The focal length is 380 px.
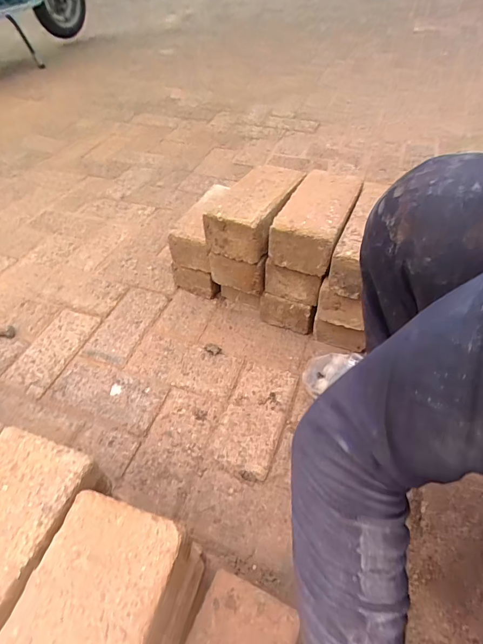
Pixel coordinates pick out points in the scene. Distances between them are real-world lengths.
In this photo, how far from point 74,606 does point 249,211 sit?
54.2cm

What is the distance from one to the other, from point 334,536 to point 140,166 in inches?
50.40

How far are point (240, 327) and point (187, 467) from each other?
298 millimetres

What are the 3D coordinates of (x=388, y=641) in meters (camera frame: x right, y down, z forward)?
(0.085, 0.185, 0.219)

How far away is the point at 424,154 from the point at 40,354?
1346mm

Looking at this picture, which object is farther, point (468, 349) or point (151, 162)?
point (151, 162)

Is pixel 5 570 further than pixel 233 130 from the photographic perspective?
No

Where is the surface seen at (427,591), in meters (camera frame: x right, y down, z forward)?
(0.233, 0.339, 0.473)

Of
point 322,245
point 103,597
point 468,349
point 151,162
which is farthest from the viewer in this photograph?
point 151,162

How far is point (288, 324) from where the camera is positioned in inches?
29.80

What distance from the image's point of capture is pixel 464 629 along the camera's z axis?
1.475 ft

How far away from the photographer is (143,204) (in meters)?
1.11

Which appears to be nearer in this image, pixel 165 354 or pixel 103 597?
pixel 103 597

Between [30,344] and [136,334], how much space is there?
215 millimetres

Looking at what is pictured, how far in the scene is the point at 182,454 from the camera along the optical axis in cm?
60.5

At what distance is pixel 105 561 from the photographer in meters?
0.30

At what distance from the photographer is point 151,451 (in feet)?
2.00

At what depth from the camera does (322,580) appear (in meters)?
0.23

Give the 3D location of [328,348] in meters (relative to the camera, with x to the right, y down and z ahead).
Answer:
(0.172, 0.052, 0.742)

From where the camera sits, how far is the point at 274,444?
609 millimetres

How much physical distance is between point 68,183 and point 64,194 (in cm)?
5.9

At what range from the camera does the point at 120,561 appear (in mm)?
298

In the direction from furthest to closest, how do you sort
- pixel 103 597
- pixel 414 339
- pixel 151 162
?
pixel 151 162
pixel 103 597
pixel 414 339
